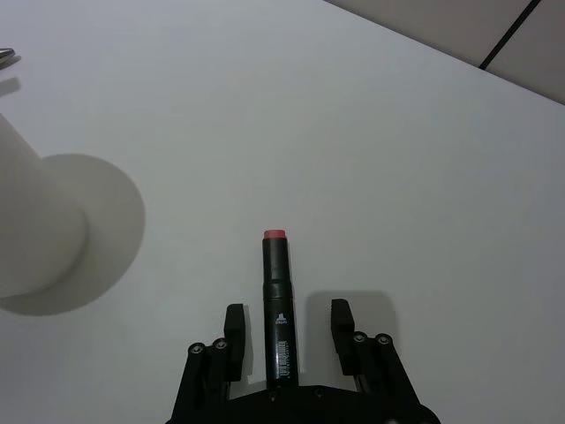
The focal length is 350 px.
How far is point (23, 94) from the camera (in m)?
0.244
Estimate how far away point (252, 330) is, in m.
0.196
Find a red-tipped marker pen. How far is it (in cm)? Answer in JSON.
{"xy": [275, 269], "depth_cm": 18.5}
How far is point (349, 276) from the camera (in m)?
0.215
